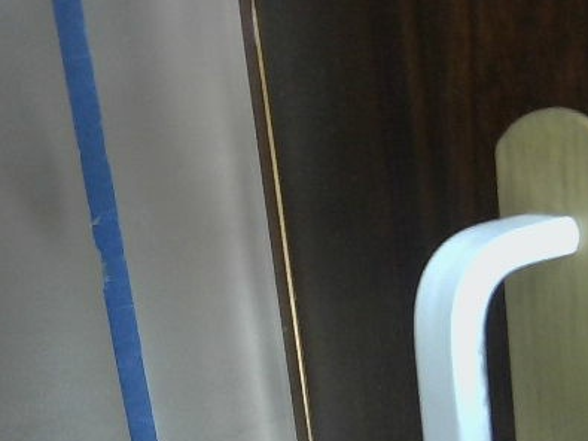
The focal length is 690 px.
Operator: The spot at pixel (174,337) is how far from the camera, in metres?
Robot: 0.266 metres.
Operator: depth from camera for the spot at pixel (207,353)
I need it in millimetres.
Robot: 272 millimetres.
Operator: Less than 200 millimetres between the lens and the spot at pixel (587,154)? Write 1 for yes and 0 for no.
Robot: 1
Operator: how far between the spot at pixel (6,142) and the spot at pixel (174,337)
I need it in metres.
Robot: 0.094 metres.
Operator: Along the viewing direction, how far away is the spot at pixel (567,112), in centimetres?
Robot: 13.6 centimetres.
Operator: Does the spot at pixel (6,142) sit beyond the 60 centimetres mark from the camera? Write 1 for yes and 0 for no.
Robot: 0
